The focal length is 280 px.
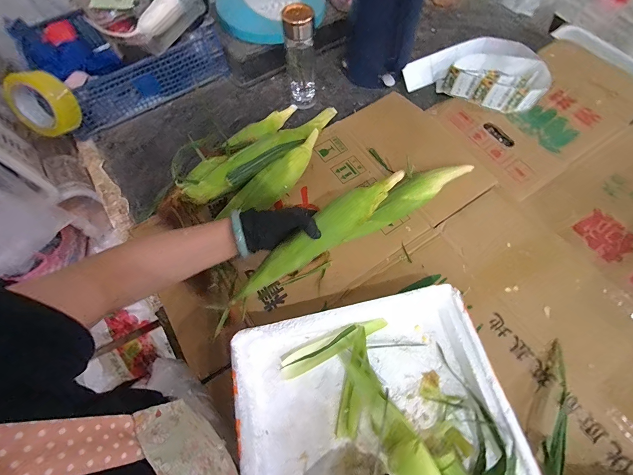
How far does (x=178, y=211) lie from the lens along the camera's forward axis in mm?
565

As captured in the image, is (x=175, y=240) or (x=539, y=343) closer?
(x=175, y=240)

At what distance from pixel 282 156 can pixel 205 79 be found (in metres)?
0.346

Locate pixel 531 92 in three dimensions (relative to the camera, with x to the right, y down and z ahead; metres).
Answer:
(0.462, -0.312, 0.610)

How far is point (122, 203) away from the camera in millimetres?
590

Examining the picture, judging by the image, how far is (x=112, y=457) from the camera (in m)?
0.173

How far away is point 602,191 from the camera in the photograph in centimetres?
56.9

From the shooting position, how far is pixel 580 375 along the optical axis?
0.439 metres

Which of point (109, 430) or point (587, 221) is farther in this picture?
point (587, 221)

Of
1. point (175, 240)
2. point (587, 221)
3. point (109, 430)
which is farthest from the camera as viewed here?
point (587, 221)

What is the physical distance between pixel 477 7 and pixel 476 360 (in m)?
0.948

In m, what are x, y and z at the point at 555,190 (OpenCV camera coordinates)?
(0.483, -0.094, 0.572)

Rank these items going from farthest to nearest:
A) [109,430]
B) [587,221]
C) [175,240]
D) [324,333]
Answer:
[587,221] → [324,333] → [175,240] → [109,430]

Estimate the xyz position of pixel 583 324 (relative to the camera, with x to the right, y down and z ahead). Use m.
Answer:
(0.439, 0.142, 0.465)

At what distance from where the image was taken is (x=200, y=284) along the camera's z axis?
20.01 inches

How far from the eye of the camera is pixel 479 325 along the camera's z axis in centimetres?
47.3

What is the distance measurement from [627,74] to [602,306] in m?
0.639

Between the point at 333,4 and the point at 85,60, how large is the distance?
25.32 inches

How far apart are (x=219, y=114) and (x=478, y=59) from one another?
0.617 metres

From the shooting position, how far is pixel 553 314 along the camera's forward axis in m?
0.474

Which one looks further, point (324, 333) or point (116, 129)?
point (116, 129)

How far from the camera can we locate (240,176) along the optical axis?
535 mm

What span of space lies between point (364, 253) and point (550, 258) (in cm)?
33.3
